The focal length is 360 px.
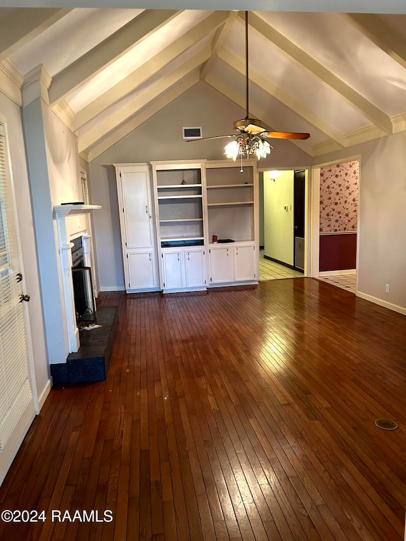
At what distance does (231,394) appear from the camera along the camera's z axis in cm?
313

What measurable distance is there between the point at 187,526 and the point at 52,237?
2480mm

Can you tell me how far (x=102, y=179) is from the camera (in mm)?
7105

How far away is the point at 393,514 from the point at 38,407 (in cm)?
256

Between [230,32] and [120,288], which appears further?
[120,288]

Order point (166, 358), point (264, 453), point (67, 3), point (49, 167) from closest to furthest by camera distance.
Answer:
point (67, 3)
point (264, 453)
point (49, 167)
point (166, 358)

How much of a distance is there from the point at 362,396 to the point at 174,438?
1.60 metres

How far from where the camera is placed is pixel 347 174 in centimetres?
773

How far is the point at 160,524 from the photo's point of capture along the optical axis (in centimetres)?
185

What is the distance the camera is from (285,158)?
7.41 m

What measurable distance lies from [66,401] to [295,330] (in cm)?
286

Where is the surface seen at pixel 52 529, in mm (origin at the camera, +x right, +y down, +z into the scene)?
(-772, 1335, 1849)

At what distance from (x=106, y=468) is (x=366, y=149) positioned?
5.50 m

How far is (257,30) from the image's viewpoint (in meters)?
4.55

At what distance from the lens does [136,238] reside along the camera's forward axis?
22.9ft

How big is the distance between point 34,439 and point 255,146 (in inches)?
134

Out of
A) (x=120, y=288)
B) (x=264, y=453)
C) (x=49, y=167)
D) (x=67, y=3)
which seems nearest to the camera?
(x=67, y=3)

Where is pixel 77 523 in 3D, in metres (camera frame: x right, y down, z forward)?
(-0.66, 1.33, 1.89)

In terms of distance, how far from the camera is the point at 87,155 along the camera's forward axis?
672 centimetres

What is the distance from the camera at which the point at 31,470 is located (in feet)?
7.45

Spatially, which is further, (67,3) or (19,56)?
(19,56)

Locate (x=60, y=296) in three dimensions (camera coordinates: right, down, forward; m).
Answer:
(-1.32, 0.24, 3.34)
